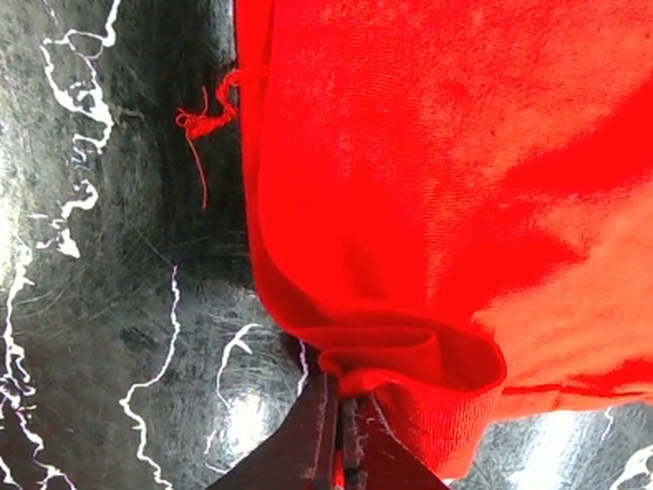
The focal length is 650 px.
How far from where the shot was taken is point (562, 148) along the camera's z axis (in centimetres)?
15.6

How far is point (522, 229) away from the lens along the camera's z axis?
15.9 centimetres

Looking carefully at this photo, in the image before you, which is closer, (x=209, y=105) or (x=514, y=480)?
(x=209, y=105)

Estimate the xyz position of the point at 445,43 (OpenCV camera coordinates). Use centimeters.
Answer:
(2.4, -4.1, 13.6)

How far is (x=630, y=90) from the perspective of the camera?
0.509ft

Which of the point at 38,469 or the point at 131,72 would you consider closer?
the point at 131,72

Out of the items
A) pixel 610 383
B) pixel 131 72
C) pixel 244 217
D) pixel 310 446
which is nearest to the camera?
pixel 310 446

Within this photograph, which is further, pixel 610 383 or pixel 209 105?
pixel 610 383

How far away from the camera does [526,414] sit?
0.202 metres

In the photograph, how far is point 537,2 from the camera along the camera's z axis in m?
0.138

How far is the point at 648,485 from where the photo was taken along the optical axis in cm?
25.3

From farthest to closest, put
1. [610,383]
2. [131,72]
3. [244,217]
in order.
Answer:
1. [610,383]
2. [244,217]
3. [131,72]

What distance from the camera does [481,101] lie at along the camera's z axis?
0.475ft

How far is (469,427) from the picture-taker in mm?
162

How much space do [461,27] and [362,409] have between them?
8.0cm

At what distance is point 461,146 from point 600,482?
0.168m

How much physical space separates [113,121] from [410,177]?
0.063 metres

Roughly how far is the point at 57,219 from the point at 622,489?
0.768 feet

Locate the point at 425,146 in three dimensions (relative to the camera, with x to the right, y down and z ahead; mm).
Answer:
(22, -22, 145)

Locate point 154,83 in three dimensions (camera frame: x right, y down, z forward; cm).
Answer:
(-3.3, -3.1, 13.0)

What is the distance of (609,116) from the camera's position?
0.156 metres

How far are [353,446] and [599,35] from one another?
108 millimetres

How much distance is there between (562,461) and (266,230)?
15.6 centimetres
